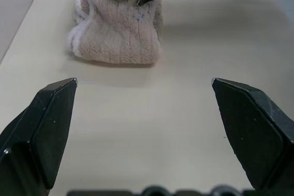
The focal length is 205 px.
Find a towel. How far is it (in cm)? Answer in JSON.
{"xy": [118, 28], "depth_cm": 22.9}
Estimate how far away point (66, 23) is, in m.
0.30
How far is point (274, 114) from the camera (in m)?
0.07
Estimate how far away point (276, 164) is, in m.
0.06
